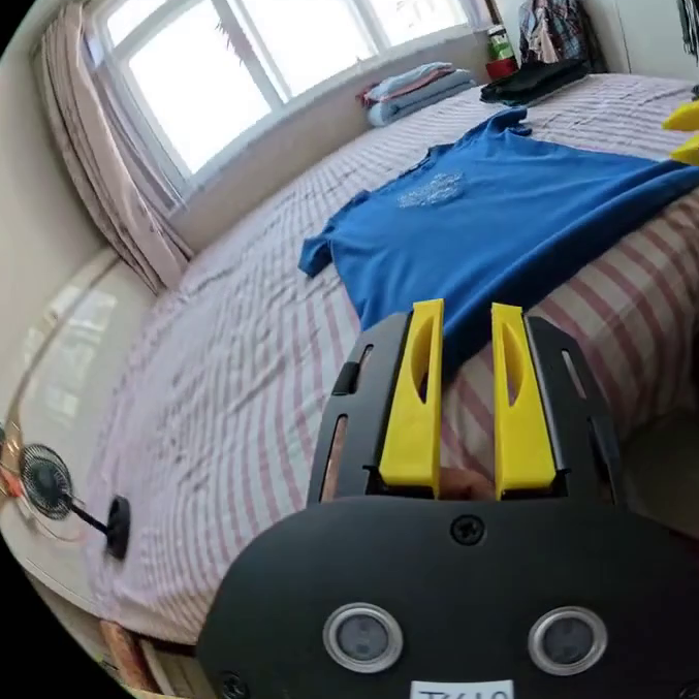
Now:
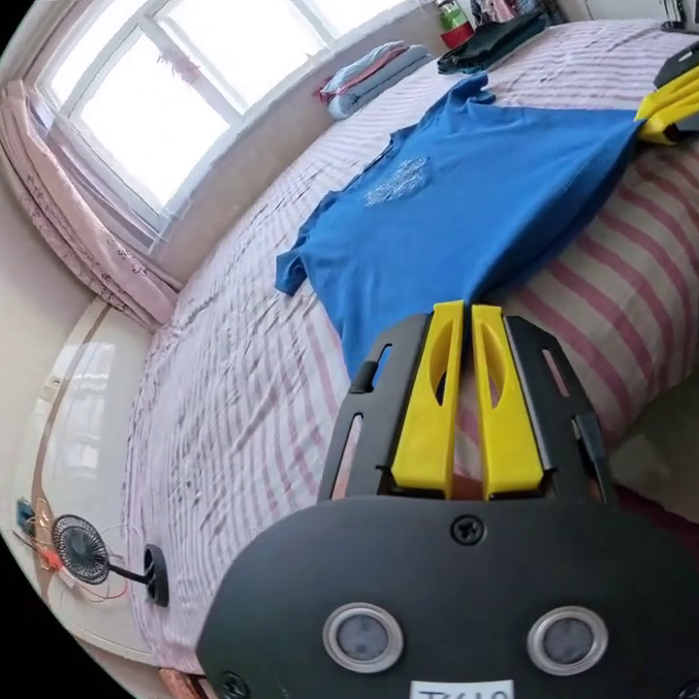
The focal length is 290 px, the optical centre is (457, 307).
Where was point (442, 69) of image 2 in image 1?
[484, 97]
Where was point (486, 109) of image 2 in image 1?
[522, 140]
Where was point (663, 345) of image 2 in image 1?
[656, 361]
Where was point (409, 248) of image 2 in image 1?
[438, 249]
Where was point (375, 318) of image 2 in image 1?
[398, 304]
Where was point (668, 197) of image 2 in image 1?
[673, 233]
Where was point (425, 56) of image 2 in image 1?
[469, 82]
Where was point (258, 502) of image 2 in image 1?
[248, 462]
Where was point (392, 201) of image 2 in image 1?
[425, 207]
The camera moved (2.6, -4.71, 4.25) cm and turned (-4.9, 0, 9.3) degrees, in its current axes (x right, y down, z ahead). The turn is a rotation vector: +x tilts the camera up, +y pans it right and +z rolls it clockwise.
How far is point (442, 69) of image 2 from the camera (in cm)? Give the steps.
Same point in image 1: (484, 97)
Lens distortion: too large to triangulate
Depth by eye ≈ 112.6 cm
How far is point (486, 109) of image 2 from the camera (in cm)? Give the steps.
Same point in image 1: (522, 140)
Lens distortion: too large to triangulate
Depth by eye ≈ 64.5 cm
